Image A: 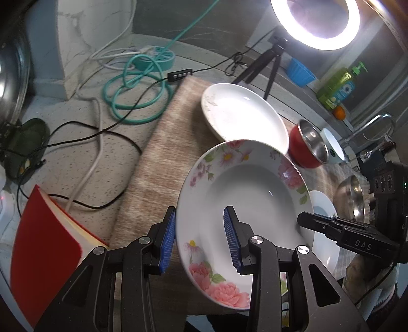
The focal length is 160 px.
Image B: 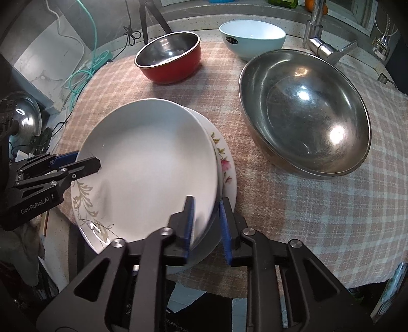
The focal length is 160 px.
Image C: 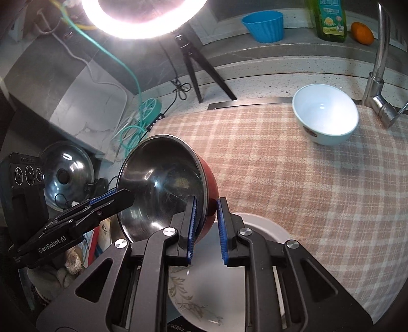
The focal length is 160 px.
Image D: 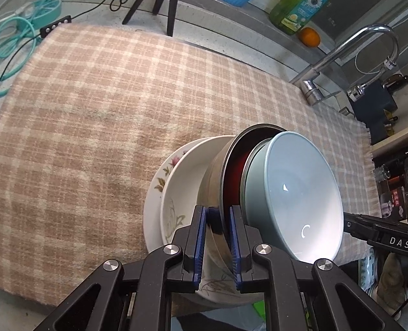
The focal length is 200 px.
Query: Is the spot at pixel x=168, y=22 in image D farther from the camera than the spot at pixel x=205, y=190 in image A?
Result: yes
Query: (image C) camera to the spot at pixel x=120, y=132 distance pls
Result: 474 mm
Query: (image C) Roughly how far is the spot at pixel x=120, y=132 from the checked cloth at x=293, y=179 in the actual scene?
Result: 511 mm
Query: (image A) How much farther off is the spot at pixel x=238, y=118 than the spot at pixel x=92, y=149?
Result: 85 mm
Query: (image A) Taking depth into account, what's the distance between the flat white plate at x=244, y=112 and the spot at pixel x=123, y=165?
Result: 249 mm
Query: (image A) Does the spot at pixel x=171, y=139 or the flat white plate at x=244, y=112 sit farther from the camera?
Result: the flat white plate at x=244, y=112
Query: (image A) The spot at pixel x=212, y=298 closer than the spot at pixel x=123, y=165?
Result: yes
